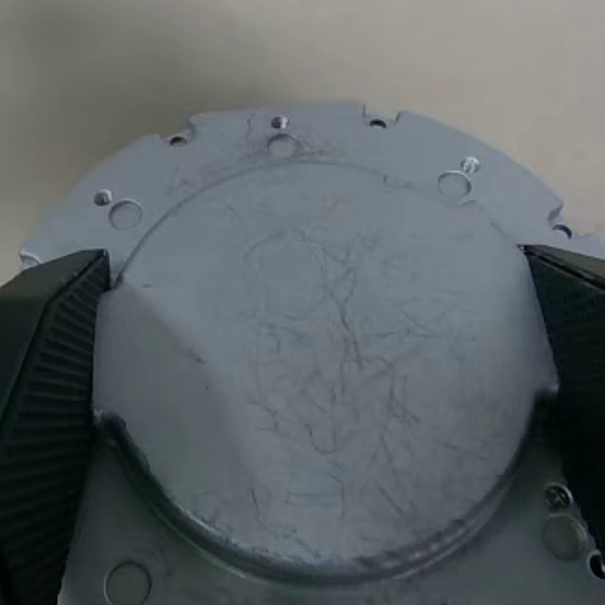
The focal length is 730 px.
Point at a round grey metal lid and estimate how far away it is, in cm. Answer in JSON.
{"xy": [325, 370], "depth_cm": 8.7}
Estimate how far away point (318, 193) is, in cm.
10.2
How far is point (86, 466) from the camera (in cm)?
8.4
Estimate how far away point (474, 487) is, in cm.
8.0
